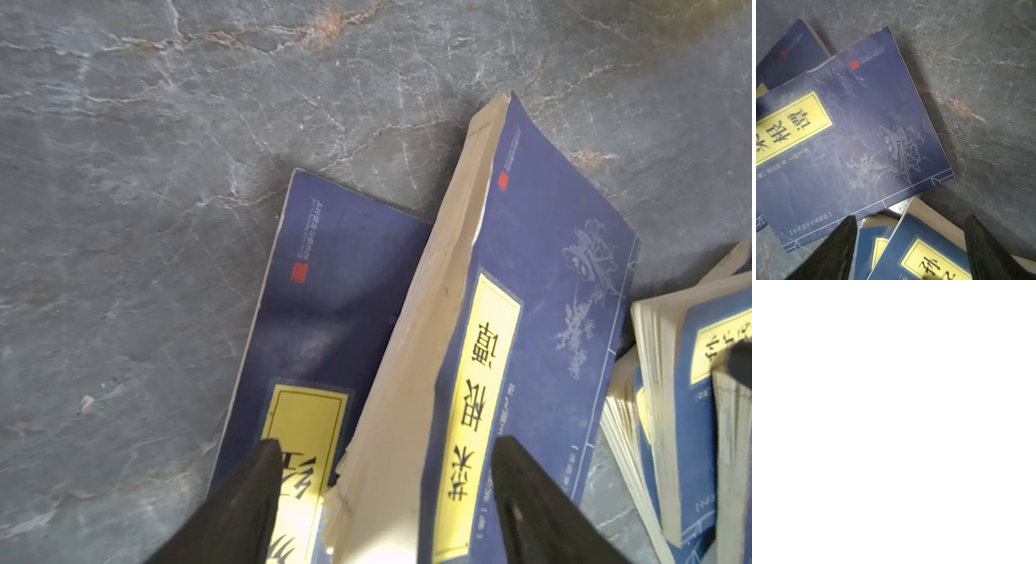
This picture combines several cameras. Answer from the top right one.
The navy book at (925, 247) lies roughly 42mm from the fingertips.
